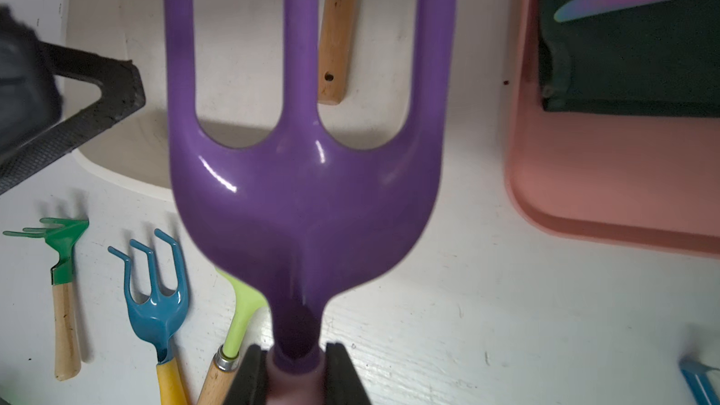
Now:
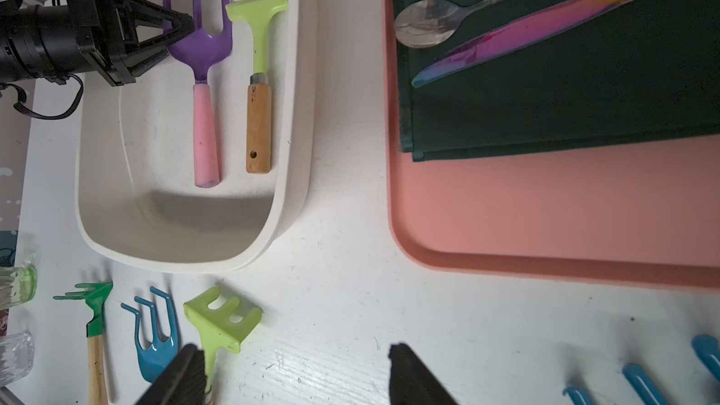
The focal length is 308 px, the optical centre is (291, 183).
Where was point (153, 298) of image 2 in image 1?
[151, 242]
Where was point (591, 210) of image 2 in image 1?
out of view
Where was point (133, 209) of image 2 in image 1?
[133, 128]
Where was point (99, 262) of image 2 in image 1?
[68, 195]
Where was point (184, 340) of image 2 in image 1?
[197, 295]
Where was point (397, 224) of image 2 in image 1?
[513, 181]
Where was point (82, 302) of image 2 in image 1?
[41, 241]
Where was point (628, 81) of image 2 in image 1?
out of view
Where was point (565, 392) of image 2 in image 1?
[678, 370]
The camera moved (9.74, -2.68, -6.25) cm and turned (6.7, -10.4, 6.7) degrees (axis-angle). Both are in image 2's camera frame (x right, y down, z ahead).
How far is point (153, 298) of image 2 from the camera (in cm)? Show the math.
Same point in image 1: (151, 242)
Lens distortion: small, but non-square pixels can throw off triangulation
Estimated depth ~ 38.1 cm
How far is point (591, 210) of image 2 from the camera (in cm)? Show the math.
Same point in image 1: out of view, so can't triangulate
Estimated depth ~ 18.4 cm
